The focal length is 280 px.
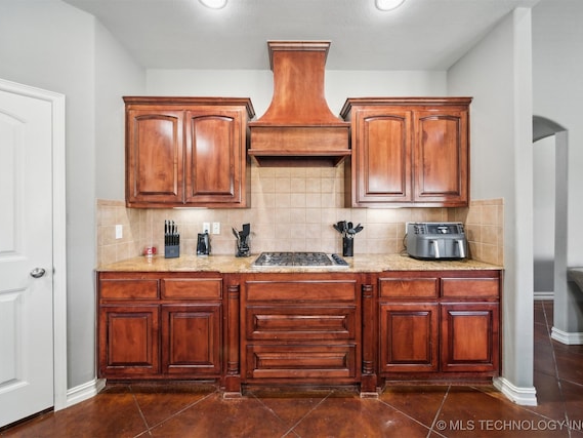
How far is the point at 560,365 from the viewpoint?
2.35 metres

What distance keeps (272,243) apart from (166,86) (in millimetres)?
1880

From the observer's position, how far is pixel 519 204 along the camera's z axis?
6.30ft

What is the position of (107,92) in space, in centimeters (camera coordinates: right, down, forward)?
(-145, -99, 219)

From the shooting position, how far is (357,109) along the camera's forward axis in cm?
236

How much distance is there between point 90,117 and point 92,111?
0.05 metres

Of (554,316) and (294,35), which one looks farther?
(554,316)

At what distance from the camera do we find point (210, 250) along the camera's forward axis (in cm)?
272

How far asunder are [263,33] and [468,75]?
6.03 ft

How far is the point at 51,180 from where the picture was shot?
1.87 metres

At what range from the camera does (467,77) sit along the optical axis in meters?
2.46

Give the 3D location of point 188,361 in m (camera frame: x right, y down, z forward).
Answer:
(-0.76, 1.05, 2.04)

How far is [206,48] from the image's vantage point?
2.43m

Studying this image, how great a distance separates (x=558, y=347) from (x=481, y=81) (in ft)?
8.76

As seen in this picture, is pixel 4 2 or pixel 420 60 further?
pixel 420 60

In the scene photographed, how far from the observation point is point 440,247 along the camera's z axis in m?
2.24

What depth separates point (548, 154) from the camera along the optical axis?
164 inches

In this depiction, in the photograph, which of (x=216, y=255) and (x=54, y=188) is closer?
(x=54, y=188)

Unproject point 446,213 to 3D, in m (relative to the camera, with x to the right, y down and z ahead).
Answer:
(1.55, -0.05, 2.73)

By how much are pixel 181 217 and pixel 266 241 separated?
2.84 ft

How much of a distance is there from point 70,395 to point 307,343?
1.68m
